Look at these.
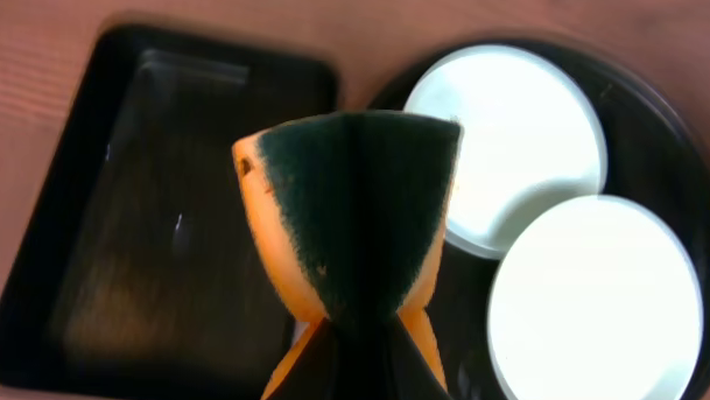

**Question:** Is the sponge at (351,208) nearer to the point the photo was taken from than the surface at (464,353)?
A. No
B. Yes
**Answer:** B.

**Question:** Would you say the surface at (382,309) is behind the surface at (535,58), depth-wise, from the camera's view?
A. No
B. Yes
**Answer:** A.

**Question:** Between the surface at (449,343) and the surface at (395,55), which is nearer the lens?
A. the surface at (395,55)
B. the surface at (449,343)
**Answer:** B.

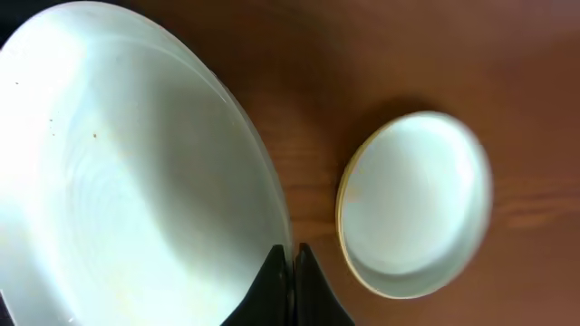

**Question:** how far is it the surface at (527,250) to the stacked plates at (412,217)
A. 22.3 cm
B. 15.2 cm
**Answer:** A.

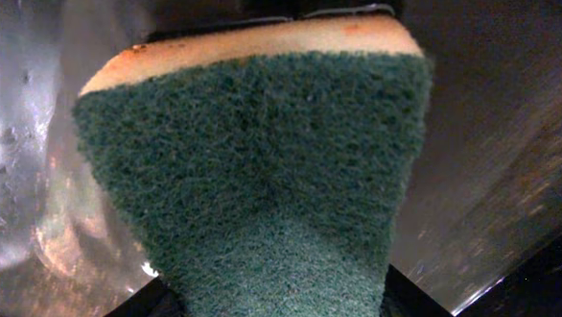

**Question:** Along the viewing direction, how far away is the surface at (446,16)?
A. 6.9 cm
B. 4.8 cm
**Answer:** A.

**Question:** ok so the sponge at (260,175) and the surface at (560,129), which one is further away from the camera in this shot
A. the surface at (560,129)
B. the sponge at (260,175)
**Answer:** A.

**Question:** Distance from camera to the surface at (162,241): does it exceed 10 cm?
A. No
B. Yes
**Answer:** A.

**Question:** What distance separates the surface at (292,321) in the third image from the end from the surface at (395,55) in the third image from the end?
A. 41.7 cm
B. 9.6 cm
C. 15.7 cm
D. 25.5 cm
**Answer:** D.

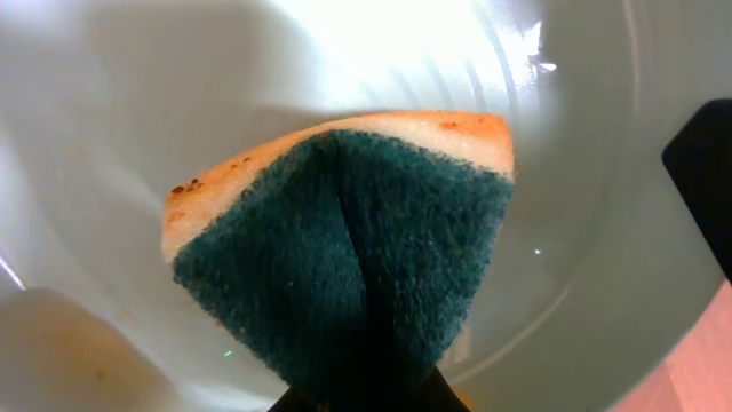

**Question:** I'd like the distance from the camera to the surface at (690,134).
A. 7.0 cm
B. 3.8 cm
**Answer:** A.

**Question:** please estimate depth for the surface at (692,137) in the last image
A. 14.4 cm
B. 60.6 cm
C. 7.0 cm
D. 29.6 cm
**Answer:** C.

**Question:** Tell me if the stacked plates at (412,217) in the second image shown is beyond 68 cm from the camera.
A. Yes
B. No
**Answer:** B.

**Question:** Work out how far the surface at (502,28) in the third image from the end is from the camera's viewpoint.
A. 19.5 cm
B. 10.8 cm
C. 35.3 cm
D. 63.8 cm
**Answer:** C.

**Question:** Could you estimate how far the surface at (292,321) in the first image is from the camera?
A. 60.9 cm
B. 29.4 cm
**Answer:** B.

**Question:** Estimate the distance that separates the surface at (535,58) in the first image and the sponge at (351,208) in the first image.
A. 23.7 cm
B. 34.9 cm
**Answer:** B.

